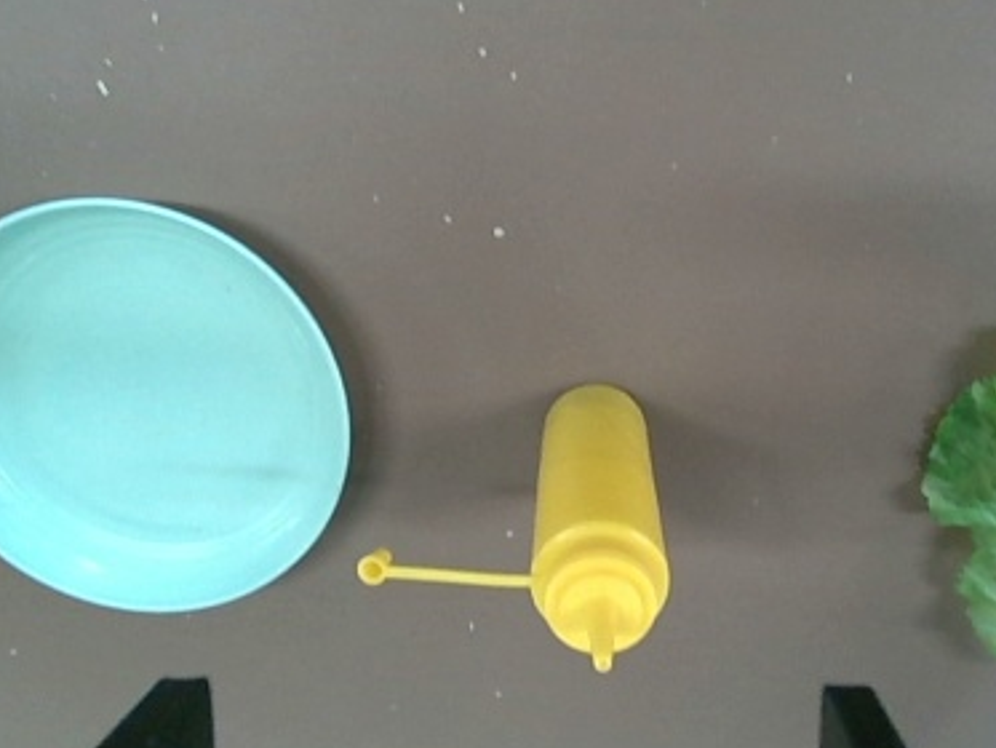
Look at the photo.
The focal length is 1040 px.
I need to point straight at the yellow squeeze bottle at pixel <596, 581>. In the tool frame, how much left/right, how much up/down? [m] Shift 0.013 m right and 0.042 m down.
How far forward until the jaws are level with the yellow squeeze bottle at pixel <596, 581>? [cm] Approx. 17.1 cm.
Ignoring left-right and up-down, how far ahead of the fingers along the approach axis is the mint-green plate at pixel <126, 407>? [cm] Estimated 31.7 cm.
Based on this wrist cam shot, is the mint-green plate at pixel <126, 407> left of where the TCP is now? yes
